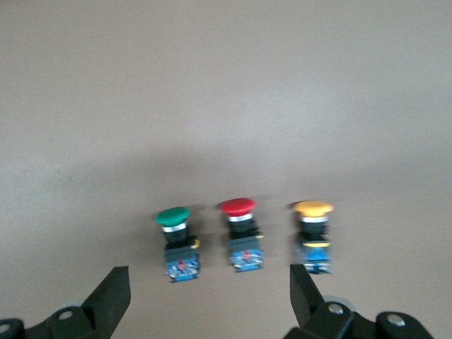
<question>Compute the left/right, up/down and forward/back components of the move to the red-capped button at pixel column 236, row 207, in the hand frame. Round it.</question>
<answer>right by 2 cm, up by 0 cm, forward by 14 cm</answer>
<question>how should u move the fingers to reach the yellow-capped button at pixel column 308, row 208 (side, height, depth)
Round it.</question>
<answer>right by 10 cm, up by 0 cm, forward by 14 cm</answer>
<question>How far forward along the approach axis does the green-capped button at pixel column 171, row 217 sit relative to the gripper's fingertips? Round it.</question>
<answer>14 cm</answer>
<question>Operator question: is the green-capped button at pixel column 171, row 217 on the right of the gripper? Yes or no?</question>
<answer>no</answer>
